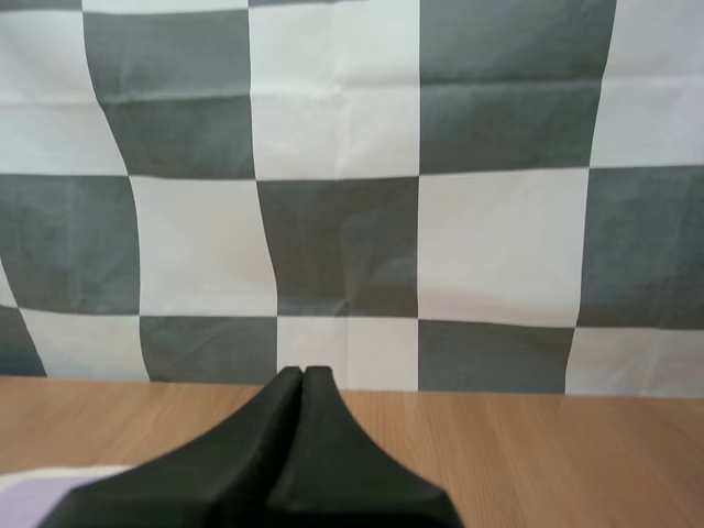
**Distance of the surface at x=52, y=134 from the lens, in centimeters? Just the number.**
44.7

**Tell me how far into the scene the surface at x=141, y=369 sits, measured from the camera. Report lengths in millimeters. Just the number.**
492

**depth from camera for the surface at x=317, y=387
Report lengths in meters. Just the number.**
0.103

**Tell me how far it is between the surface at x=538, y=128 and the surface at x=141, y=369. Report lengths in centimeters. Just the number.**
49.2

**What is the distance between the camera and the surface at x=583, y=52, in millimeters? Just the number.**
359

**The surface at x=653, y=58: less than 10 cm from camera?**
No

